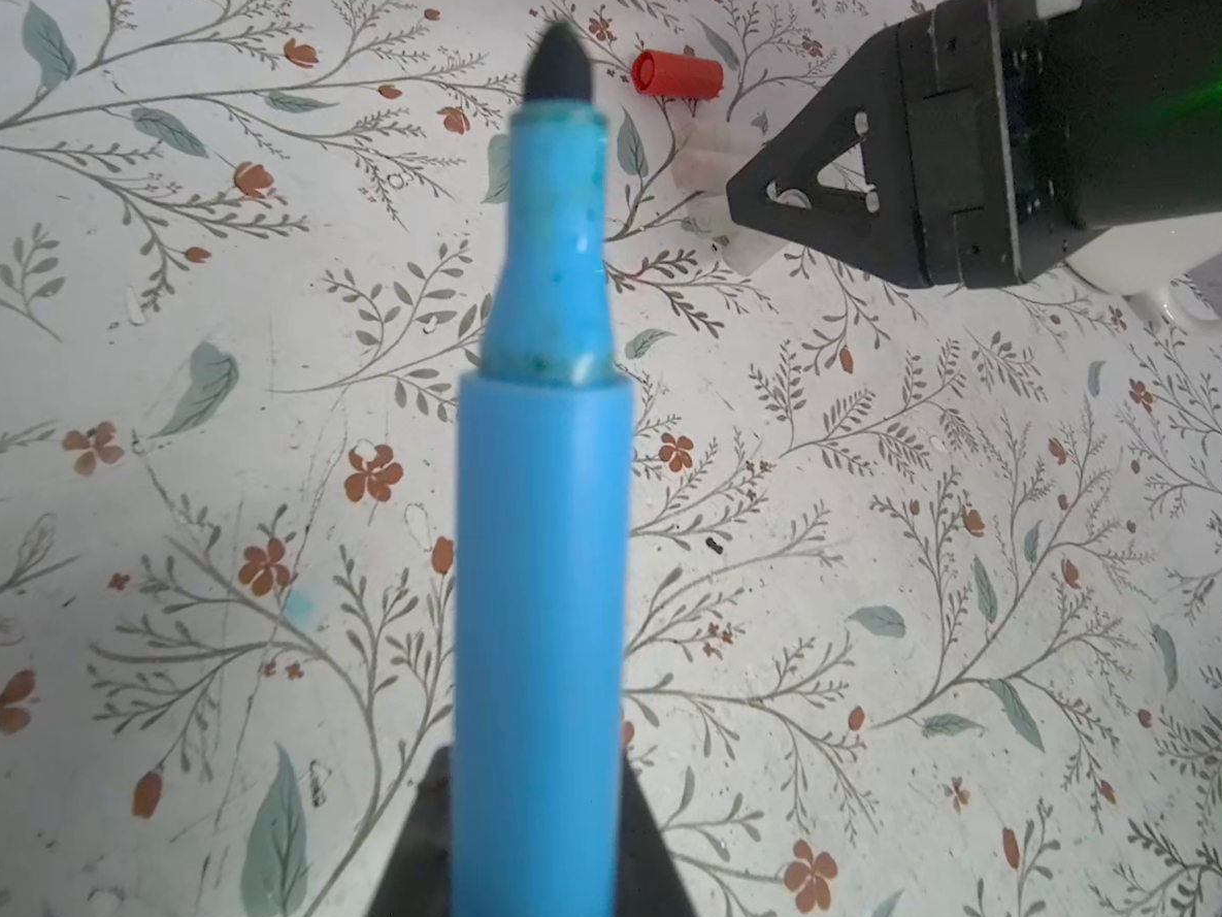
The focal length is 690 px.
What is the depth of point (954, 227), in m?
0.180
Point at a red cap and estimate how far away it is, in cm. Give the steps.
Position in the image: (685, 76)
Edges: (631, 70), (723, 83)
Size in pixels = sqrt((723 - 631)^2 + (83 - 70)^2) = 93 px
Actual size ≈ 4.2 cm
Distance from the camera = focal length * actual size / size in pixels = 690 * 4.2 / 93 = 31.2 cm
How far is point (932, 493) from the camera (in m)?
0.284
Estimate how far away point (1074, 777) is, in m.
0.259
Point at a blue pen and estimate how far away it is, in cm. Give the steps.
Position in the image: (547, 395)
Edges: (457, 516), (628, 520)
Size in pixels = sqrt((628 - 457)^2 + (520 - 516)^2) = 171 px
Actual size ≈ 1.4 cm
Distance from the camera = focal length * actual size / size in pixels = 690 * 1.4 / 171 = 5.6 cm
